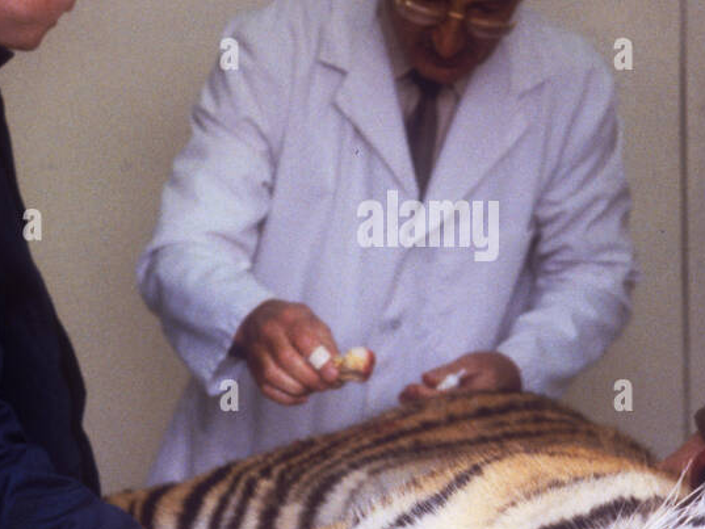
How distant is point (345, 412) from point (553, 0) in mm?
707

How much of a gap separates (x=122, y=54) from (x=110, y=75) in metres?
0.04

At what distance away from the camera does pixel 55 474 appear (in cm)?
190

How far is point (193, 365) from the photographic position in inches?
98.2

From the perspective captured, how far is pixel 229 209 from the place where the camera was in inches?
99.5

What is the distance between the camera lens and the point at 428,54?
2.54 m

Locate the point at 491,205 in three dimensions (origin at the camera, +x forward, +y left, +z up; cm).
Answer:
(255, -21, 9)

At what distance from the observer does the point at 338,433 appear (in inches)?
101

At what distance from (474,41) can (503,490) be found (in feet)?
2.22

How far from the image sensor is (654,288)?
2636 mm

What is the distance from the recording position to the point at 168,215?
8.33ft

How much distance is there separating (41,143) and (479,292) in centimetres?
72

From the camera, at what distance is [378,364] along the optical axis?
256cm

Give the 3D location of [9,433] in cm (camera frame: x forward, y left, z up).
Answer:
(187, 37, -19)

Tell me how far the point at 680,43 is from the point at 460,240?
1.53ft

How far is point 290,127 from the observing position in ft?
8.43

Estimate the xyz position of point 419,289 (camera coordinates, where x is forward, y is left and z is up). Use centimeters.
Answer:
(255, -10, -4)

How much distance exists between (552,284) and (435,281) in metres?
0.18
